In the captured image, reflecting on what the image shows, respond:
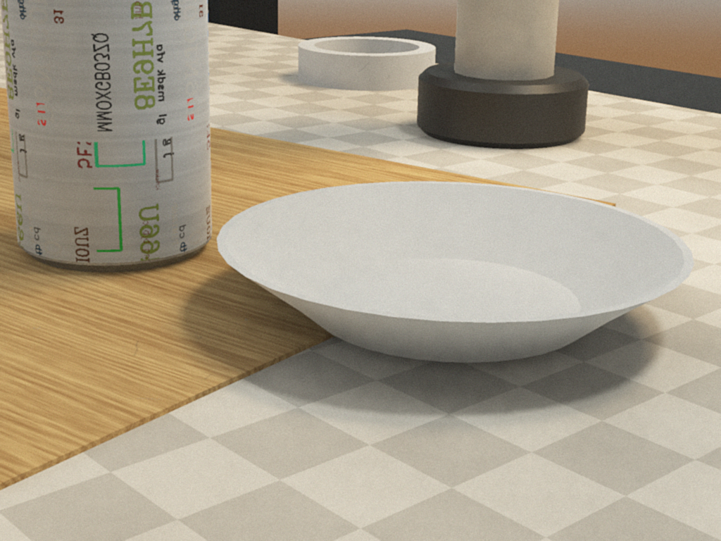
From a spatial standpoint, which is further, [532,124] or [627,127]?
[627,127]

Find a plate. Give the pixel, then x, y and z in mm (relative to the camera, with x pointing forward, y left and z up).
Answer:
(454,265), at (439, -34, 2)

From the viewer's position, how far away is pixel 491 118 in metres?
0.647

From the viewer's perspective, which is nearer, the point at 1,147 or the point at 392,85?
the point at 1,147

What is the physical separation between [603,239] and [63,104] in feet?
0.644

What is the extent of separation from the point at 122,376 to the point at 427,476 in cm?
10.1

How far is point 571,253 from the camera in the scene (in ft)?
1.425

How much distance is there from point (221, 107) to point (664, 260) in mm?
417

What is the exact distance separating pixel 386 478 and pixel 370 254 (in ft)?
0.518

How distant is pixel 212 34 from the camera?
1.086 meters

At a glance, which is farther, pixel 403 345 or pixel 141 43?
pixel 141 43

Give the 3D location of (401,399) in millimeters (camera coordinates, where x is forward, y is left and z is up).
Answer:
(340, -12, -37)

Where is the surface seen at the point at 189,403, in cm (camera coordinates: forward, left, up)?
(33.5, 4.8, -3.7)

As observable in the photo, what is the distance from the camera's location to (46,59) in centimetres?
41.0

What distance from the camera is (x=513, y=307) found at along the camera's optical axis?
39.8cm

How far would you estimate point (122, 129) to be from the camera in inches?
16.40

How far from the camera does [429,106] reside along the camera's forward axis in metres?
0.670

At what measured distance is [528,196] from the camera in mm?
461
